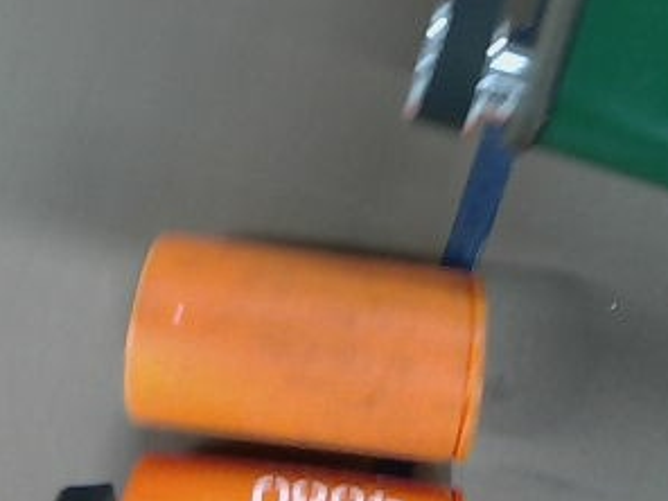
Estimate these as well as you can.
* **object width the orange cylinder seen at (x=353, y=353):** 5 cm
* **the orange cylinder seen at (x=353, y=353) size along longest axis:** 8 cm
